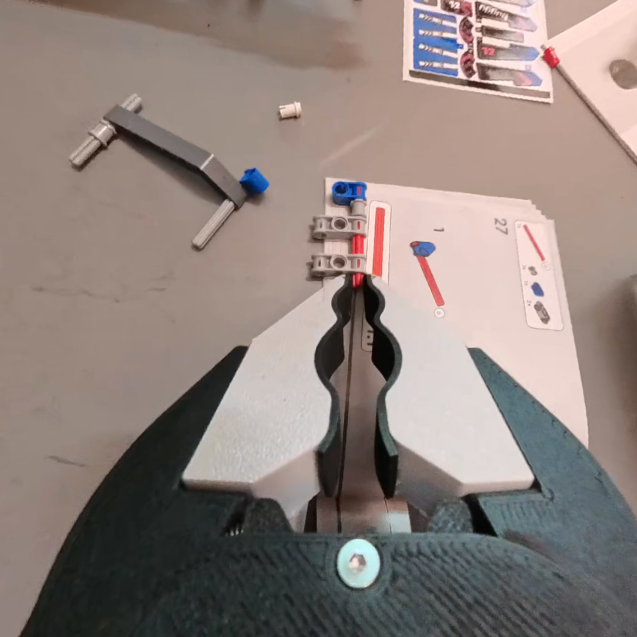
Checking: how far is the spot at pixel [298, 186] from my camera right now? Reply in plain English.
Answer:
6.5 inches from the camera.
How far back from the lens is the spot at pixel [462, 380]? Reply in plain English.
Answer:
The depth is 3.2 inches.
i need the depth for the spot at pixel [17, 458]
Reply in plain English.
Answer:
Around 5.5 inches.
Estimate how far from the lens the spot at pixel [140, 165] is. Reply in plain English.
Answer:
The camera is 6.4 inches from the spot at pixel [140, 165].
